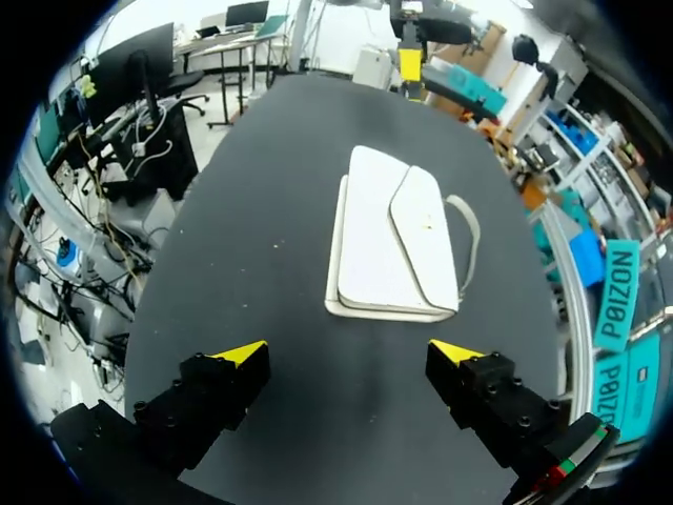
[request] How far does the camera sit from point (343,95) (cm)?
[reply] 46.1
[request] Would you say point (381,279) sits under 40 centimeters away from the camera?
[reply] yes
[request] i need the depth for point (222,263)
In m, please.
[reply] 0.213
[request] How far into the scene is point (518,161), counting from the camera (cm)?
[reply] 141.9
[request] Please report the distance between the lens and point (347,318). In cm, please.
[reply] 22.2
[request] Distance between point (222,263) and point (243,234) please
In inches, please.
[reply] 1.7
